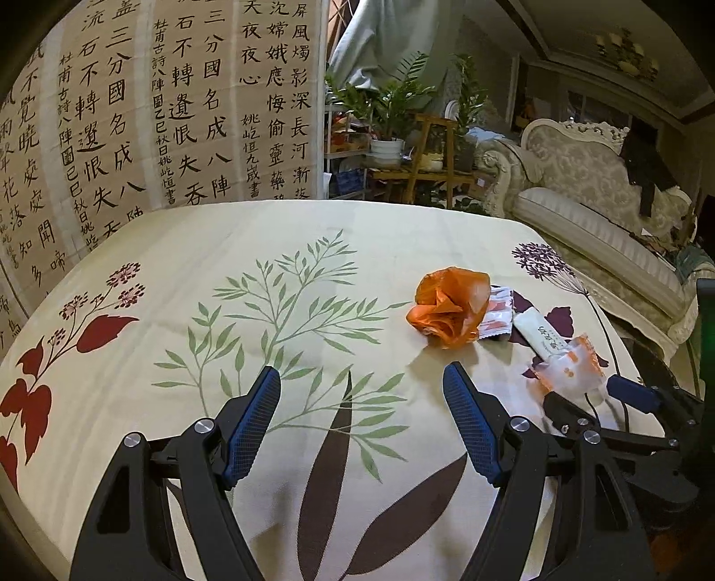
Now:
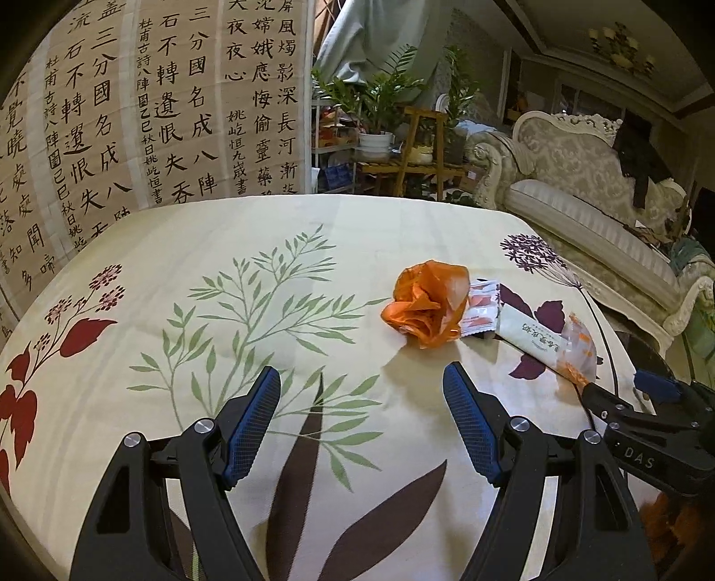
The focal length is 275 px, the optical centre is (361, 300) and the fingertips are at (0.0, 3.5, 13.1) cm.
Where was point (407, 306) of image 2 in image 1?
[431, 309]
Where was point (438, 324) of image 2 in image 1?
[459, 326]
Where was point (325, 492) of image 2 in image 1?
[355, 483]
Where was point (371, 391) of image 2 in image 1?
[396, 388]
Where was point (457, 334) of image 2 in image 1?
[475, 336]
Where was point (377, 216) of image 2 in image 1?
[393, 223]
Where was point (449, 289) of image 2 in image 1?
[471, 294]
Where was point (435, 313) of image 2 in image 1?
[457, 316]
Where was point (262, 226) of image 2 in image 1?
[282, 230]
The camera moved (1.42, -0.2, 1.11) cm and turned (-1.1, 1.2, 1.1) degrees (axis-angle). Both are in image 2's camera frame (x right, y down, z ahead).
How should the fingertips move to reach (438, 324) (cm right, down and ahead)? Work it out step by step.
In image 1: (459, 326)
Lens distortion: too large to triangulate
Estimated depth: about 15.6 cm
Right of the camera = (x - centre x) * depth / focal length = (438 - 361) * 15.6 / 275 = 4.4 cm
Down from the camera = (y - centre y) * depth / focal length = (324 - 300) * 15.6 / 275 = 1.4 cm
From the fingertips = (right, down, depth) - fingertips = (4.4, 1.4, 15.6) - (0.0, 3.5, 13.1) = (4.4, -2.1, 2.5) cm
Is that point where the fingertips would close? no
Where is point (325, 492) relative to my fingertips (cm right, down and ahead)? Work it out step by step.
In image 1: (355, 483)
Lens distortion: too large to triangulate
Estimated depth: about 11.2 cm
Right of the camera: about -1.8 cm
Down from the camera: about 9.6 cm
From the fingertips = (right, down, depth) - fingertips = (-1.8, 9.6, 11.2) - (0.0, 3.5, 13.1) = (-1.8, 6.1, -1.9) cm
Is that point where the fingertips would close? no
